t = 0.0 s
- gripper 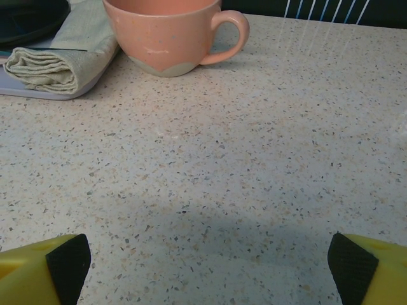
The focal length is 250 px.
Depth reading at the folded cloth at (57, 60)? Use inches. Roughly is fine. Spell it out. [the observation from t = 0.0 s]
Eight inches.
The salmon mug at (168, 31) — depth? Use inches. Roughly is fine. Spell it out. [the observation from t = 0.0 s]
Nine inches.
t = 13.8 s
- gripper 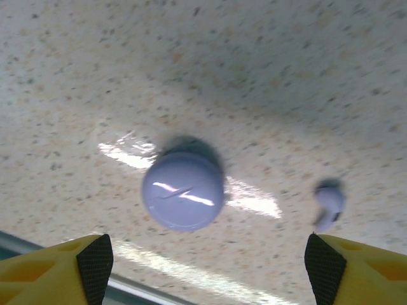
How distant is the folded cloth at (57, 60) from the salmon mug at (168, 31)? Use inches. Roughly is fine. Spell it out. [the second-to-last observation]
Four inches.
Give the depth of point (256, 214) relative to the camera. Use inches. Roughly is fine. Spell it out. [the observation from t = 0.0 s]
Seven inches.
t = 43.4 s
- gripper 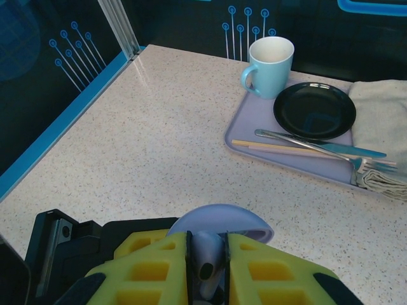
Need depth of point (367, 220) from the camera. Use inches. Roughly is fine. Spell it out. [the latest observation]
Fifteen inches.
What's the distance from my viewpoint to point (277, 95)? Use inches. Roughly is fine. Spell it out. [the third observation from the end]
Ten inches.
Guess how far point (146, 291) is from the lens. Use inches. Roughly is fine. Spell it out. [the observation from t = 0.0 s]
Six inches.
